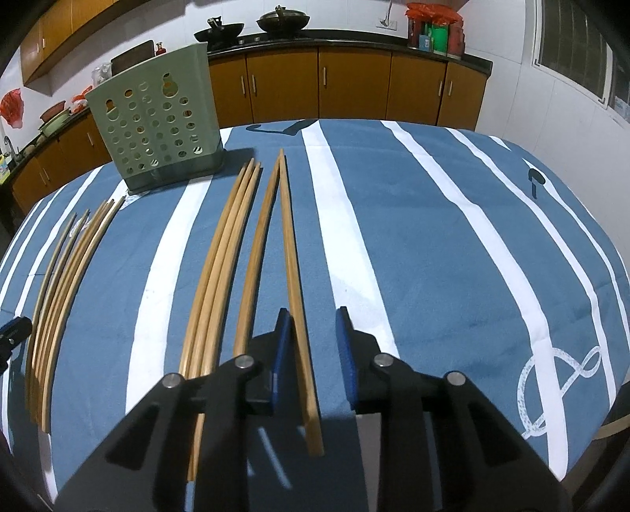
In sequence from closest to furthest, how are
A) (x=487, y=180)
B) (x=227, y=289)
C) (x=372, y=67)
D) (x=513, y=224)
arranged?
(x=227, y=289) → (x=513, y=224) → (x=487, y=180) → (x=372, y=67)

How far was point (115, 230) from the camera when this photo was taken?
188mm

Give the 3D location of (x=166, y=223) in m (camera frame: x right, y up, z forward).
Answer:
(-0.133, 0.030, 0.189)

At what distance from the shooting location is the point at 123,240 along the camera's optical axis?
0.584 ft

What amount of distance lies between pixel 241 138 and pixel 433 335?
1.058ft

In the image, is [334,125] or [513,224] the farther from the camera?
[334,125]

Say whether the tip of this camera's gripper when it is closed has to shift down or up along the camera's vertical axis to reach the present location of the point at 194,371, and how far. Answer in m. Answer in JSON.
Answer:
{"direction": "down", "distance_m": 0.024}

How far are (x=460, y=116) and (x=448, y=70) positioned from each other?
37.3 centimetres

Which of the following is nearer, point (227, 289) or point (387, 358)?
point (387, 358)

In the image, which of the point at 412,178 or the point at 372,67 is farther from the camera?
the point at 372,67

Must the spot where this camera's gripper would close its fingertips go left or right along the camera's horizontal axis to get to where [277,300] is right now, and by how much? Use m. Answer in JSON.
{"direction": "left", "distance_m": 0.023}

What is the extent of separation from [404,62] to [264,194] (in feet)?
4.74

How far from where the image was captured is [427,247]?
16.7cm

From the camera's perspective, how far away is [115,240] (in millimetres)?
178

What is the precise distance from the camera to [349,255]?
0.16 m

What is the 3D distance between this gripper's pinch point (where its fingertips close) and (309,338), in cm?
0.9

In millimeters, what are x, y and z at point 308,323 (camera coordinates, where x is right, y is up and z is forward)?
(-3, -37, 132)

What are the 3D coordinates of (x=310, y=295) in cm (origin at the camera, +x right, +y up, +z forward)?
(-0.2, -2.3, 14.4)

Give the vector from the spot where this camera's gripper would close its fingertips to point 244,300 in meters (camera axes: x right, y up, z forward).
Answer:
(-0.042, 0.011, 0.008)

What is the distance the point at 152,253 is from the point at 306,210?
5.27 inches

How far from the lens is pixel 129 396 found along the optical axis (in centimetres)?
9.5

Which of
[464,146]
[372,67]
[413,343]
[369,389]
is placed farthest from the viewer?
[372,67]

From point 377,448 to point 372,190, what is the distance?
0.657 feet

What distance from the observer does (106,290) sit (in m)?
0.14

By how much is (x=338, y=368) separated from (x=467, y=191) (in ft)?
0.76

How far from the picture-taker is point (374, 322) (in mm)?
131

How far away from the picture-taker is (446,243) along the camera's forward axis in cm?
16.9
